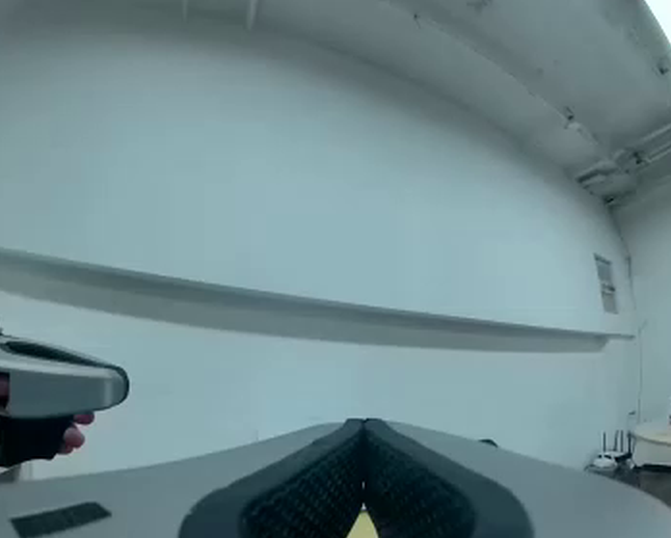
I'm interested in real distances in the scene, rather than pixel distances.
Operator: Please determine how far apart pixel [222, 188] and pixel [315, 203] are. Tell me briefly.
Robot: Estimated: 40 cm.
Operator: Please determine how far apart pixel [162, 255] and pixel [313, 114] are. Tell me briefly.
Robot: Estimated: 101 cm.
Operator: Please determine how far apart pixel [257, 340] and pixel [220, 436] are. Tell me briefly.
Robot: Estimated: 43 cm.
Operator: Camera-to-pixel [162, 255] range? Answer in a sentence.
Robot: That's 102 cm.
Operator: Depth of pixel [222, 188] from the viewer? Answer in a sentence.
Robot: The depth is 117 cm.
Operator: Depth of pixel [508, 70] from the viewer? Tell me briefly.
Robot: 149 cm from the camera.
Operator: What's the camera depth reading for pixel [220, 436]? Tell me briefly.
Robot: 105 cm from the camera.
